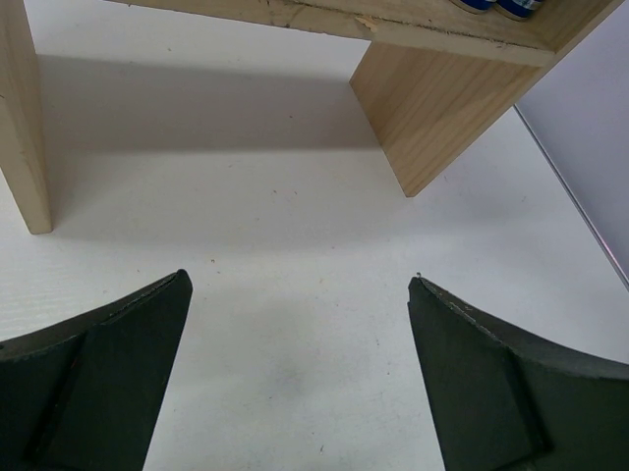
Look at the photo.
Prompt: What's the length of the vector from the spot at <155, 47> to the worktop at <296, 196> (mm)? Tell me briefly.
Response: Around 236 mm, point to point.

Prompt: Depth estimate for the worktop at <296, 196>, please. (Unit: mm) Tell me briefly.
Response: It's about 410 mm away.

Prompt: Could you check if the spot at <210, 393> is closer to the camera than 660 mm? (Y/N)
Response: Y

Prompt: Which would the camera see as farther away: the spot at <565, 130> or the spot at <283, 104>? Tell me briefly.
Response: The spot at <565, 130> sits farther back.

